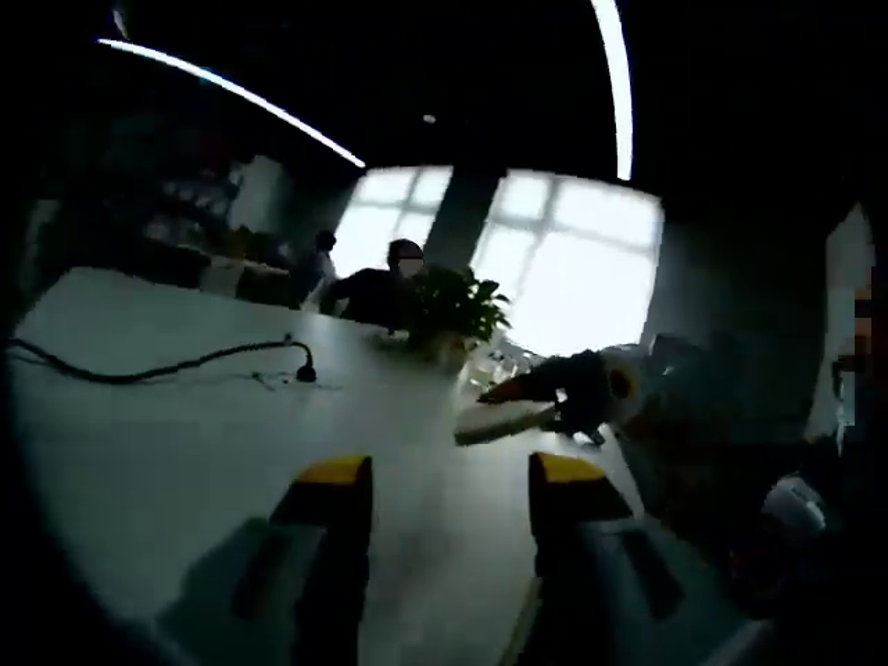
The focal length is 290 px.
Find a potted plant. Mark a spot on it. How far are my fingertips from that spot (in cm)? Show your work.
Where the fingertips would meet: at (447, 441), depth ≈ 12.4 cm
Potted plant: at (458, 312), depth ≈ 102.2 cm
Forward = object depth - fingertip depth = 102.2 - 12.4 = 89.8 cm
Right of the fingertips ≈ 2.1 cm
Down from the fingertips ≈ -10.7 cm
Straight-line distance = √(forward² + right² + down²) = √(89.8² + 2.1² + (-10.7)²) = 90.5 cm
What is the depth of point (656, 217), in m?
2.29
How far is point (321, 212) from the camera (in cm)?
413.5
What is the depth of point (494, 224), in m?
2.95
